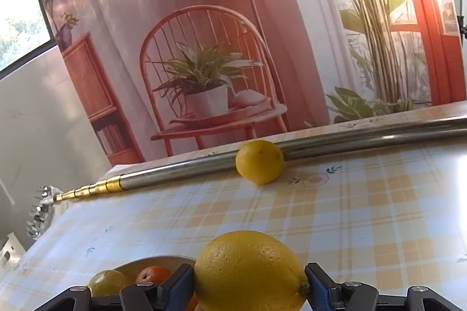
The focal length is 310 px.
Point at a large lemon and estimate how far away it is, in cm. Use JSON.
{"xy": [249, 280], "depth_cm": 11.8}
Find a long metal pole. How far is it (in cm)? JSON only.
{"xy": [386, 135], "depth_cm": 35.9}
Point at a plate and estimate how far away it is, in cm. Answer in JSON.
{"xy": [165, 261], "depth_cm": 27.0}
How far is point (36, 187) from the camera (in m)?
1.204
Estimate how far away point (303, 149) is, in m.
0.401
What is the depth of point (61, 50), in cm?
87.9
